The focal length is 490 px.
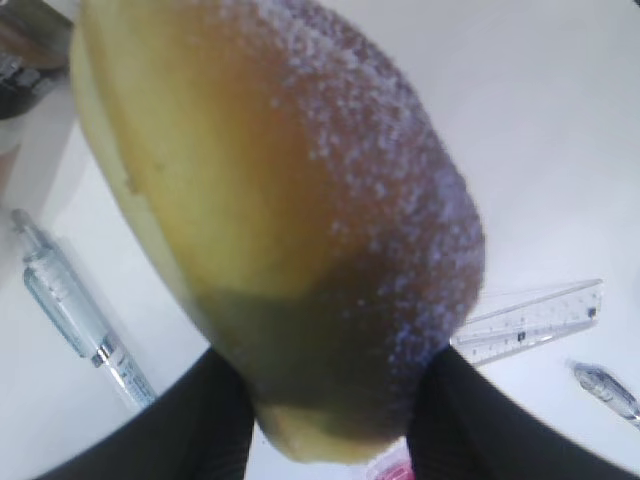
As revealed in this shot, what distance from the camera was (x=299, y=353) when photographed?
8.3cm

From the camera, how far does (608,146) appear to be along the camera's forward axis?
23.7 centimetres

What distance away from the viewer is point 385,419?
3.78 inches

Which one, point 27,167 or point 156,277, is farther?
point 156,277

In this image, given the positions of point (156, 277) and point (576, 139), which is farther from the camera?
point (576, 139)

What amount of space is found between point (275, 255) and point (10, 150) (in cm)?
10.5

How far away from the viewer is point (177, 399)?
0.270 ft

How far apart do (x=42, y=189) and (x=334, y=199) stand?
0.147 metres

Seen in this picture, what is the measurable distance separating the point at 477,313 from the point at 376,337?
7.37 inches

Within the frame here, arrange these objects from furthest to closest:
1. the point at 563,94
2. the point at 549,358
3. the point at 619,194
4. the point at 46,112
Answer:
the point at 549,358 > the point at 619,194 > the point at 563,94 > the point at 46,112

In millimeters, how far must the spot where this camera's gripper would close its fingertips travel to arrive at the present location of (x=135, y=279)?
109

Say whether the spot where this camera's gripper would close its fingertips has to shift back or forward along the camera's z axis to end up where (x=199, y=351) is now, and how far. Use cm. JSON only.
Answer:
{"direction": "forward", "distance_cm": 9.8}

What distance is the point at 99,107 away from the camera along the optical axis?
7.2cm

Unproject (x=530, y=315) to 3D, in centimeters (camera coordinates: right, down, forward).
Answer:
(11.1, 4.9, 26.3)

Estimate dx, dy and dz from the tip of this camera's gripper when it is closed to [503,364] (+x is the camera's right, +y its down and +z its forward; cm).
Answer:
(9.8, 4.6, 15.1)

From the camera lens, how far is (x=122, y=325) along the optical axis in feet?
0.667

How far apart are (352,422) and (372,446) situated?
0.040 ft

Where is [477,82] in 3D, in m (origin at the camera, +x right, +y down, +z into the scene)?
(0.066, -0.059, 0.207)

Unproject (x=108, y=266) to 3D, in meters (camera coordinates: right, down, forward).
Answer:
(-0.083, 0.017, 0.193)

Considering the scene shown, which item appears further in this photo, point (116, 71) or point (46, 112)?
point (46, 112)

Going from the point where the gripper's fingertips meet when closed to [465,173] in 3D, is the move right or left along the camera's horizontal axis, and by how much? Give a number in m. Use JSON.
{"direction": "right", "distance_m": 0.063}

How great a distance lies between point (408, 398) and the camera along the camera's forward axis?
0.094m

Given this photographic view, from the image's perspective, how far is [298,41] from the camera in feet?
0.229

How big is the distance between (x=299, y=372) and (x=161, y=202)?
0.037 meters

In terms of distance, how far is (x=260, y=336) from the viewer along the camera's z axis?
0.266 ft

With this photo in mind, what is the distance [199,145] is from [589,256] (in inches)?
9.81

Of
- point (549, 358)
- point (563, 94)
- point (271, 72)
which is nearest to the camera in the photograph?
point (271, 72)
